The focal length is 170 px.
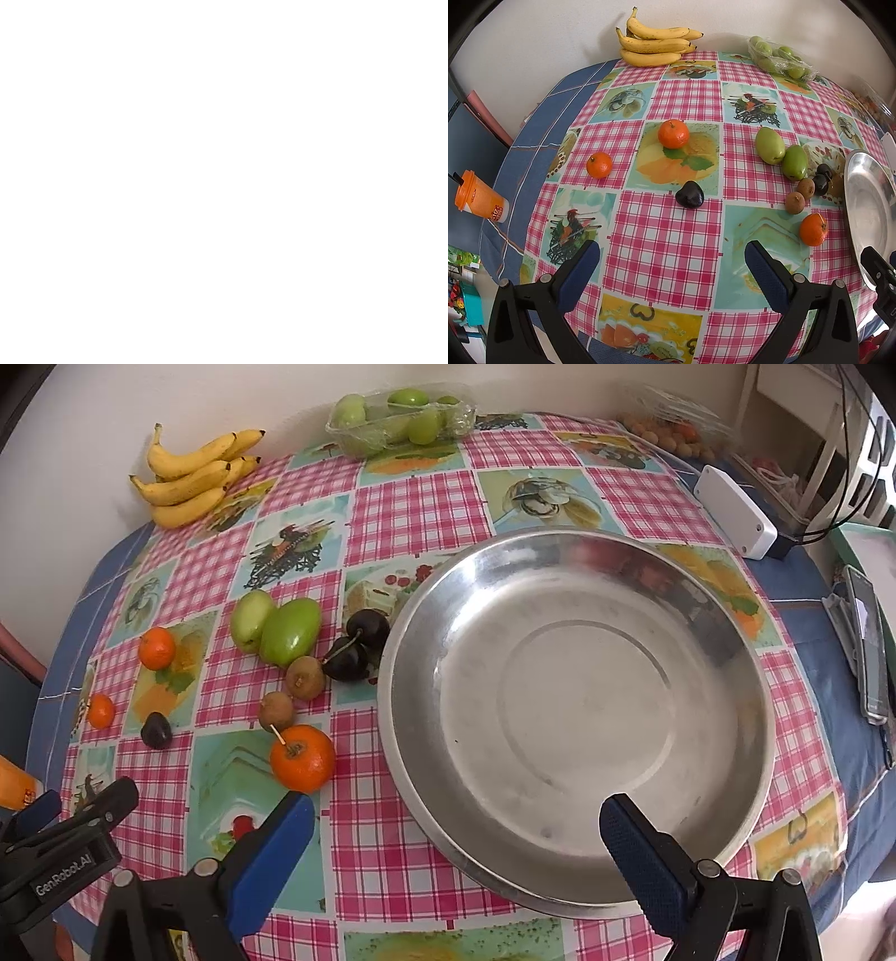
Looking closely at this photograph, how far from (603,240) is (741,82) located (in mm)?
372

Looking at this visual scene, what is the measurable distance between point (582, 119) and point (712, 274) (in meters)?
0.353

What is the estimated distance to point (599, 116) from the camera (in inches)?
11.29

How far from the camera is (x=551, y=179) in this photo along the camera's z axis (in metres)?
0.247

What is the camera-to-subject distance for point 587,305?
15.8 cm

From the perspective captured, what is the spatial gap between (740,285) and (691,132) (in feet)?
0.682

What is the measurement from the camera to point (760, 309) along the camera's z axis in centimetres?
13.3

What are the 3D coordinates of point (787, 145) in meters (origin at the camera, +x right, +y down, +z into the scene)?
(0.174, -0.070, 0.207)

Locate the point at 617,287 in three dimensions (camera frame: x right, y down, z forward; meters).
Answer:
(-0.060, 0.106, 0.166)

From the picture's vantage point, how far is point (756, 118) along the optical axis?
0.235 metres

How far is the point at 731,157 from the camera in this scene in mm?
212

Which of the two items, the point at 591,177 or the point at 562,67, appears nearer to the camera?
the point at 591,177

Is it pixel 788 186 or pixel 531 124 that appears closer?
pixel 788 186

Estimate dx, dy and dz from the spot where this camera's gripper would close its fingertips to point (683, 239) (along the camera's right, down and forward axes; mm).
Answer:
(14, 16, 49)

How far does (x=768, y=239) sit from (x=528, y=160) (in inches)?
18.53

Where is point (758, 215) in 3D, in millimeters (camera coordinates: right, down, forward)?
(100, 26, 177)

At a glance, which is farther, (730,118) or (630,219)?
(730,118)

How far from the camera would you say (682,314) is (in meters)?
0.145

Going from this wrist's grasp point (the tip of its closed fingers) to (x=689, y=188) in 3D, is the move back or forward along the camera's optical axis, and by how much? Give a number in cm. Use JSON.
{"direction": "forward", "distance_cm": 4.9}

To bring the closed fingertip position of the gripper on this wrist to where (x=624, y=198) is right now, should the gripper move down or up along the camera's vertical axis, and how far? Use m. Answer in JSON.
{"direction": "up", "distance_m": 0.028}

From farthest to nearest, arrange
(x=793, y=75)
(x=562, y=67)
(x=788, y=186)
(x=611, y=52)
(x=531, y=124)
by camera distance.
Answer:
(x=562, y=67)
(x=611, y=52)
(x=531, y=124)
(x=793, y=75)
(x=788, y=186)

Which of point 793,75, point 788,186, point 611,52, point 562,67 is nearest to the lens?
point 788,186

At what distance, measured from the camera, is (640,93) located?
29.8cm

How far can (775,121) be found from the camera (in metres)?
0.228

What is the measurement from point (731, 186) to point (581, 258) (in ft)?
0.567

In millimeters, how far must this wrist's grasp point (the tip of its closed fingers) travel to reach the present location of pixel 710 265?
67

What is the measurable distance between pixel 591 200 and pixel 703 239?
15.4cm
